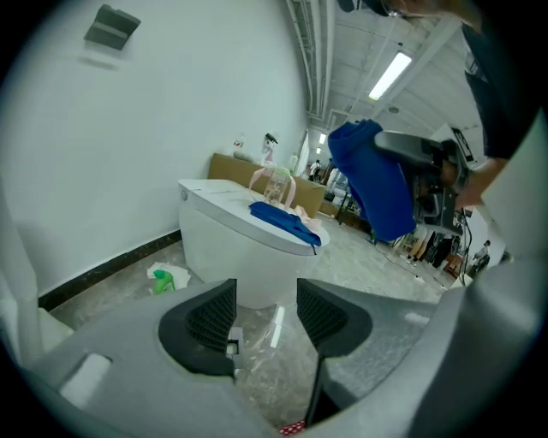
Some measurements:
The spot at pixel <296, 275> is how far from the camera?
0.437m.
Given 0.4m, is the spot at pixel <219, 170> nearer the camera than that? (Y/N)
N.
the depth at the spot at pixel <334, 216>?
3.127m.
How far into the scene is the spot at pixel <163, 226>, counting from the camera?
0.694m.
